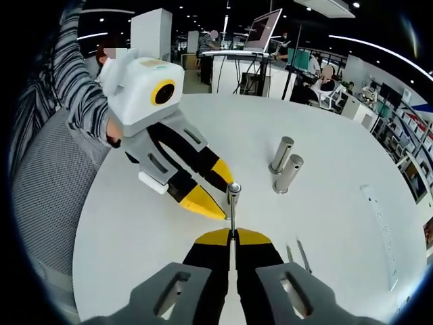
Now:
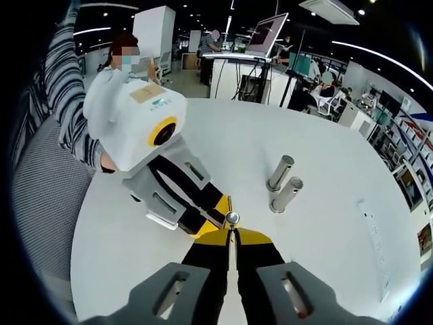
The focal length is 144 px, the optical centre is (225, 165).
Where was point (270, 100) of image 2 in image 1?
[271, 95]
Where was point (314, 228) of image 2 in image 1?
[318, 209]
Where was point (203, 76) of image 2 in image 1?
[204, 75]
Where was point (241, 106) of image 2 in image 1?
[241, 99]
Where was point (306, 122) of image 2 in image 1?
[307, 113]
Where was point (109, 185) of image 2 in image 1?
[115, 174]
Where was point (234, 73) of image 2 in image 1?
[234, 70]
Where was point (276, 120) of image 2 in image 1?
[276, 111]
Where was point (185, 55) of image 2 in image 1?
[184, 55]
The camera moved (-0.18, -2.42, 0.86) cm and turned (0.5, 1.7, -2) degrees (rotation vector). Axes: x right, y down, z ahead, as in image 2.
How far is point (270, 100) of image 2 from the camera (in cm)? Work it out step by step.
Match in image 1: (271, 95)
Lens distortion: too large to triangulate
Depth by eye ≈ 181.1 cm
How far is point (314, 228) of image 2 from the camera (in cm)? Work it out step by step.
Match in image 1: (318, 209)
Lens distortion: too large to triangulate
Depth by eye ≈ 18.2 cm
